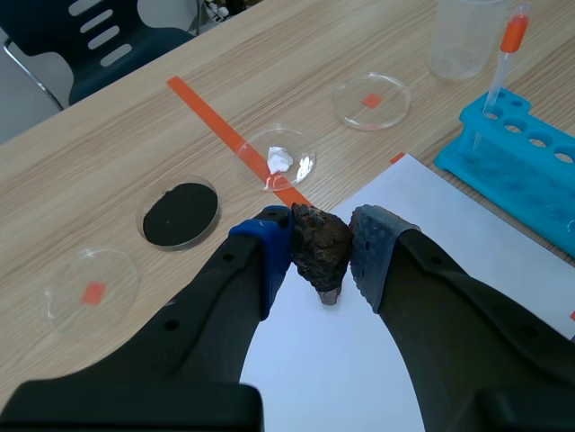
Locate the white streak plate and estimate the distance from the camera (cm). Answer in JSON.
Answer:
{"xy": [422, 209], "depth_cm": 33.7}

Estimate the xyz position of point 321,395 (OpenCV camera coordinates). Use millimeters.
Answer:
(23, 131, 266)

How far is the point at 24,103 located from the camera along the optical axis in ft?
4.046

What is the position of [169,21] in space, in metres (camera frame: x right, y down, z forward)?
(-0.538, -0.894, 1.553)

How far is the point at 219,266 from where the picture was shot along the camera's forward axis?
0.318 feet

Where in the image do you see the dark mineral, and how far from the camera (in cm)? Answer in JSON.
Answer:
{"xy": [317, 260], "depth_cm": 13.2}

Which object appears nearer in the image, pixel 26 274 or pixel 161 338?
pixel 161 338

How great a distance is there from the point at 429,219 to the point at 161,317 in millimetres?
300

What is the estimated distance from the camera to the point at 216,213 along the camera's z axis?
35.8cm

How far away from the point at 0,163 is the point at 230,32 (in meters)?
0.366

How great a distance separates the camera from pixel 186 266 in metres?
0.337

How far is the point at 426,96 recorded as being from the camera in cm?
41.6

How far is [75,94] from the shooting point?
0.984 m

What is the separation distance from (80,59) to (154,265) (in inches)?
37.02

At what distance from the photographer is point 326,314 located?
0.297 metres

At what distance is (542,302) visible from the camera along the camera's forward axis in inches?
11.02

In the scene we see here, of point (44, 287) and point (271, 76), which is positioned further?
point (271, 76)

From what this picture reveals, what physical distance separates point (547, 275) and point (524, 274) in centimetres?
1.8

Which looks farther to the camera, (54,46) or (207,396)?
(54,46)
